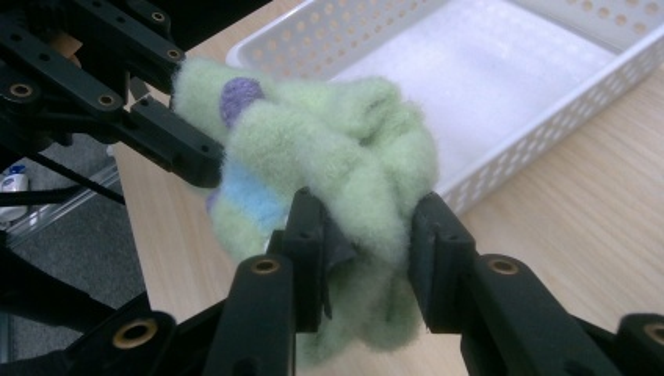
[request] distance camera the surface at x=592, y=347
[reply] roughly 0.048 meters
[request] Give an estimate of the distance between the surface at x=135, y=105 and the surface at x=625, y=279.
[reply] roughly 0.279 meters
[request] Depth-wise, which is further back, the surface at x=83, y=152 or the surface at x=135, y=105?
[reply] the surface at x=83, y=152
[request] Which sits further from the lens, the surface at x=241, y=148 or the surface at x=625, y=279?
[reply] the surface at x=625, y=279
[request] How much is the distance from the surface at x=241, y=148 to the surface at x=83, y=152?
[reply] roughly 1.587 meters
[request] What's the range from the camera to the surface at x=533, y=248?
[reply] roughly 0.227 meters
